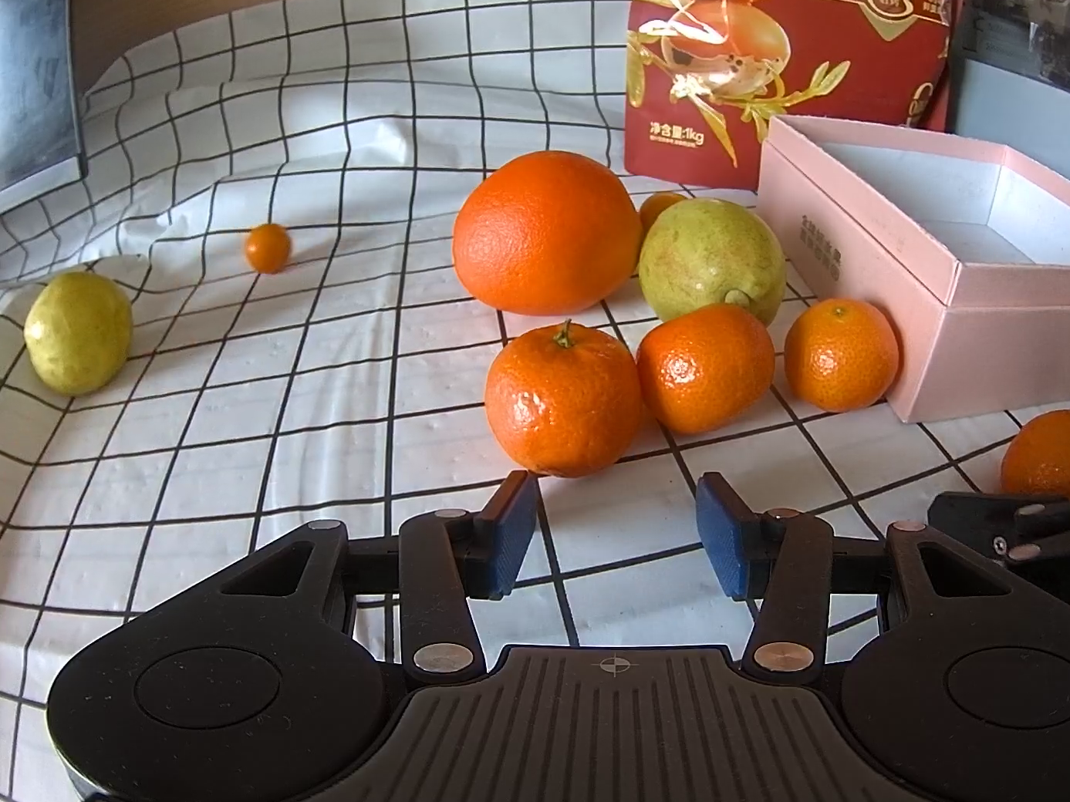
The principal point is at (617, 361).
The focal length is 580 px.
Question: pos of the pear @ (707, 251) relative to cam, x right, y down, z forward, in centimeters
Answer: (3.5, -3.7, 20.9)

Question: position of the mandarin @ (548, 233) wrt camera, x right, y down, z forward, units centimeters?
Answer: (-2.4, -4.5, 21.9)

